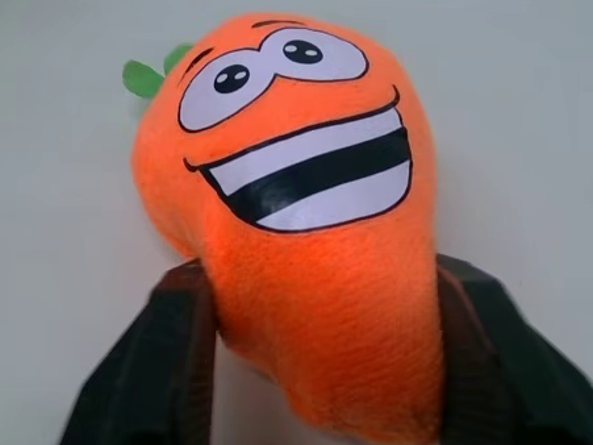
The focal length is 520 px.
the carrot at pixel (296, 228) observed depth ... 83 millimeters
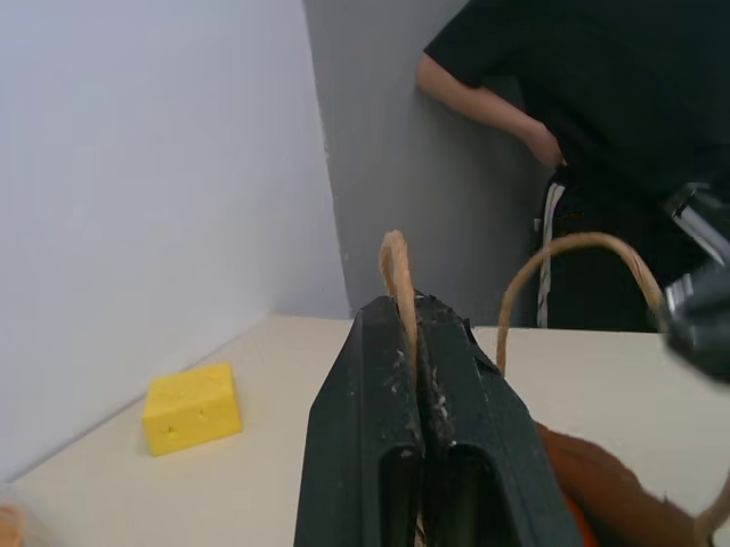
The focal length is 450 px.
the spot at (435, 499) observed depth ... 62 millimeters
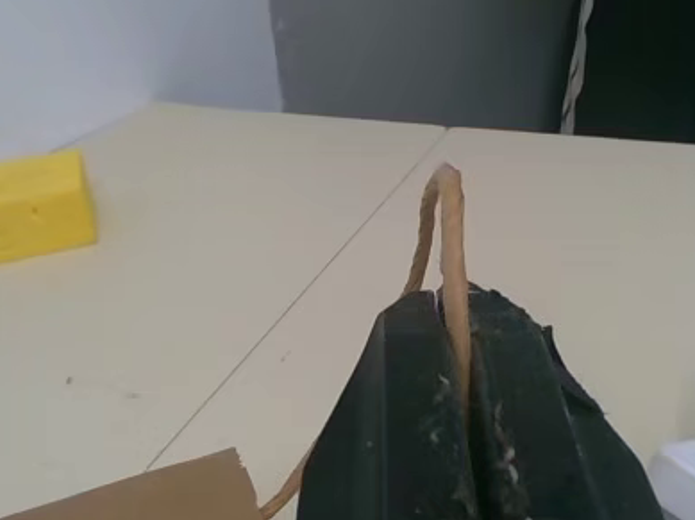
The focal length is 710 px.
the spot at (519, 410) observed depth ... 65 millimeters
